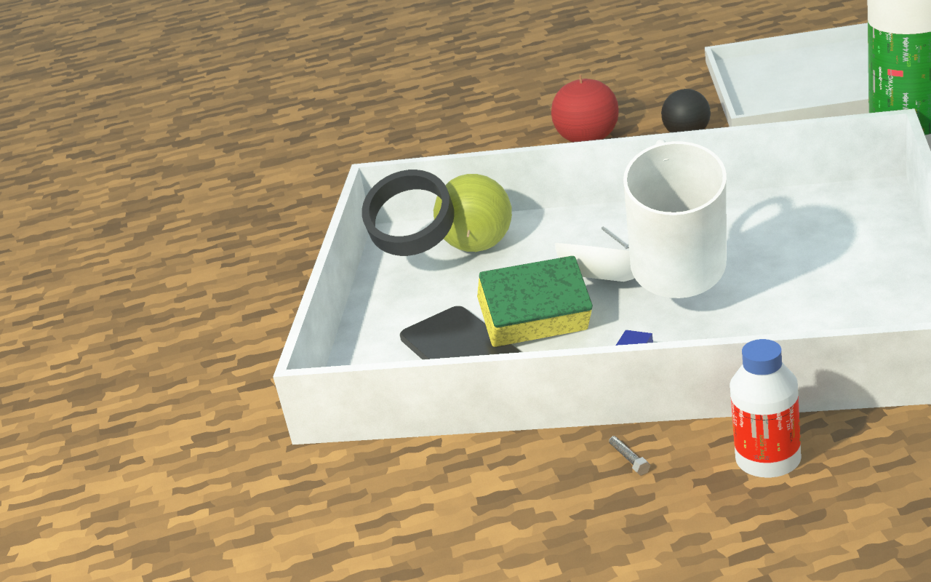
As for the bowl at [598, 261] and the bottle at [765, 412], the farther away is the bowl.
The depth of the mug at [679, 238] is 4.0 feet.
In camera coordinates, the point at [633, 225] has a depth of 4.1 feet.
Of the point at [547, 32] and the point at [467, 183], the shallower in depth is the point at [467, 183].
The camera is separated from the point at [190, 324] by 4.8 feet.
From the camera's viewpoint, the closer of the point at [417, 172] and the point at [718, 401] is the point at [718, 401].
